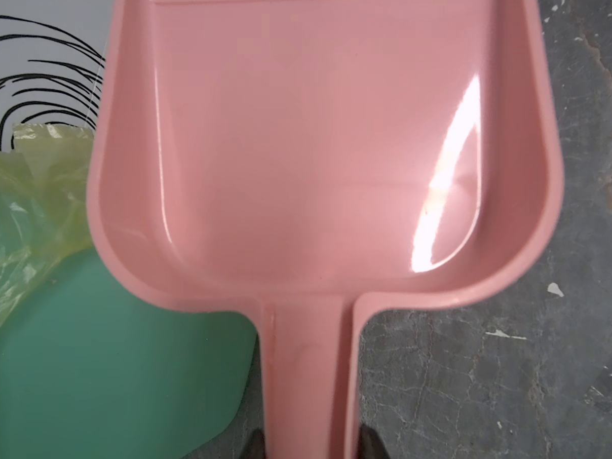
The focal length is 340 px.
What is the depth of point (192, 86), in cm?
13.2
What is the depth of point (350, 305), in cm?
9.1
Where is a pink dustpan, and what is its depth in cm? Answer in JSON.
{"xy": [326, 174], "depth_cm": 12.6}
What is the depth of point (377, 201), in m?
0.124
